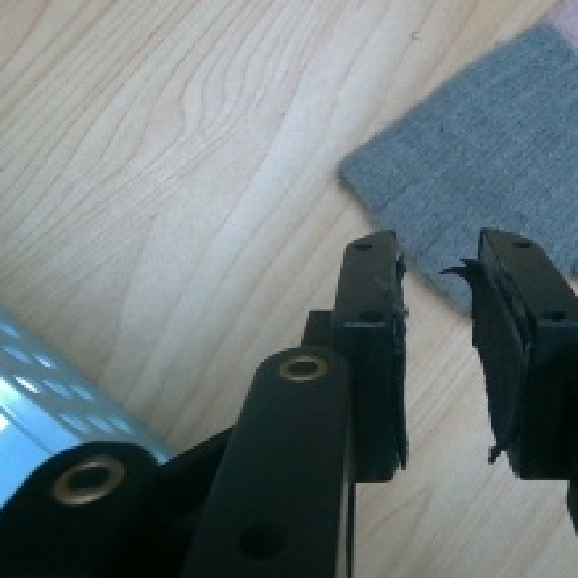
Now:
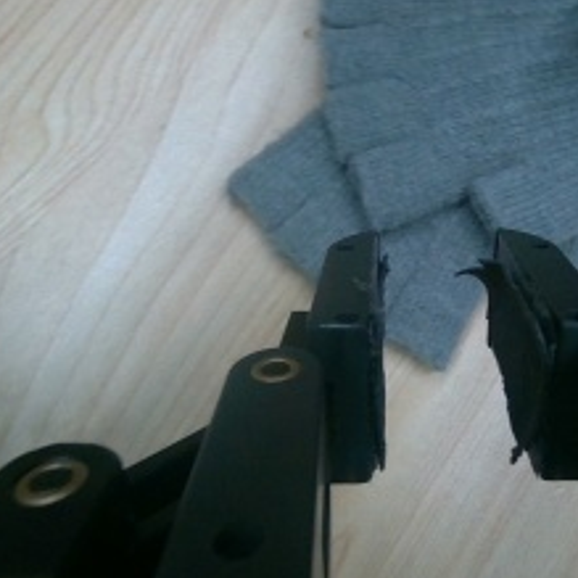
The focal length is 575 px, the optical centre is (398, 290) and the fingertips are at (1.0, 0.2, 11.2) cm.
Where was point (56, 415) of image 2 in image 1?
[181, 362]
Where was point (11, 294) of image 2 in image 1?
[149, 254]
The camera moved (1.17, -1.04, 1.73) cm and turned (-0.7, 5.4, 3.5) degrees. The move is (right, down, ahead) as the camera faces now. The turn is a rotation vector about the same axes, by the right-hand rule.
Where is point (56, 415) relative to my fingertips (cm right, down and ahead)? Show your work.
In image 1: (181, 362)
Lens distortion: small
Without the rotation = (181, 362) rotated by (0.7, -5.4, -3.5) degrees = (122, 373)
Disparity in x = 122 - 56 = 66 px
Pixels from centre = 122 - 398 = -276 px
Depth = (focal length * move right - pixels from centre * move ahead) / disparity = (575 * 1.17 - (-276) * 1.73) / 66 = (672.75 - (-477.48)) / 66 = 1150.23 / 66 = 17.4 cm
Right of the camera: about -10.5 cm
Down from the camera: about 3.8 cm
From the fingertips = (right, down, depth) - fingertips = (-10.5, 3.8, 17.4) - (1.0, 0.2, 11.2) = (-11.5, 3.6, 6.2) cm
Would closing now pinch that exact spot? no
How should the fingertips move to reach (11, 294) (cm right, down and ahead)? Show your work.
In image 1: (149, 254)
Lens distortion: small
Without the rotation = (149, 254) rotated by (0.7, -5.4, -3.5) degrees = (79, 263)
Disparity in x = 79 - 11 = 68 px
Pixels from centre = 79 - 398 = -319 px
Depth = (focal length * move right - pixels from centre * move ahead) / disparity = (575 * 1.17 - (-319) * 1.73) / 68 = (672.75 - (-551.87)) / 68 = 1224.62 / 68 = 18.0 cm
Right of the camera: about -12.3 cm
Down from the camera: about 0.1 cm
From the fingertips = (right, down, depth) - fingertips = (-12.3, 0.1, 18.0) - (1.0, 0.2, 11.2) = (-13.3, -0.1, 6.8) cm
Would closing now pinch that exact spot? no
